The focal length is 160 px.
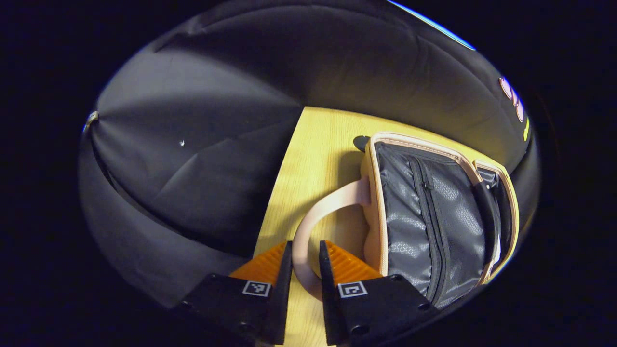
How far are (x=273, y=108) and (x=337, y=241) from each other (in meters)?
0.32

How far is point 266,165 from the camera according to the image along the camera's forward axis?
318 mm

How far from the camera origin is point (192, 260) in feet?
0.63

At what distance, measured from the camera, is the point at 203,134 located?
0.27 metres

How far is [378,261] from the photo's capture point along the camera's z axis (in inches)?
3.80

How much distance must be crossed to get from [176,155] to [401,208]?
407 mm

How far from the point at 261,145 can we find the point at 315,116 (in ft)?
0.48

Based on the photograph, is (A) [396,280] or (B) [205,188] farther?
(B) [205,188]

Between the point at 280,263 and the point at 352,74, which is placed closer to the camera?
the point at 280,263

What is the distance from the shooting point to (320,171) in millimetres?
237

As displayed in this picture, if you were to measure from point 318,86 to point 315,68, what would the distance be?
2.18 inches

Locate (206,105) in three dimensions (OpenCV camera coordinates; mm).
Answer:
(-197, -156, 223)

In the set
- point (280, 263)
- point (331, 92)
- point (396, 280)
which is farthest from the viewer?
point (331, 92)

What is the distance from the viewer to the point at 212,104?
9.02 inches

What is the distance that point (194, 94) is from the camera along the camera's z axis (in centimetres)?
18.9

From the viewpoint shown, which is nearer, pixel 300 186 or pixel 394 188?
pixel 394 188

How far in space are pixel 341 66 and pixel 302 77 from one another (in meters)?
0.08

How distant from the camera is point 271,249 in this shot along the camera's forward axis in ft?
0.39

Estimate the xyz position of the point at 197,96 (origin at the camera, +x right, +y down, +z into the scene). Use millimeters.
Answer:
(-206, -169, 196)

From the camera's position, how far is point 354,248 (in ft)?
0.52

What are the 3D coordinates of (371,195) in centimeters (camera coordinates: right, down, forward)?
(6.5, 2.3, 14.8)

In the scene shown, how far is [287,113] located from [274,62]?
0.15m

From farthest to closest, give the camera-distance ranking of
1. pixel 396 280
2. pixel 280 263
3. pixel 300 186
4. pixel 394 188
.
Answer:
pixel 300 186, pixel 394 188, pixel 280 263, pixel 396 280
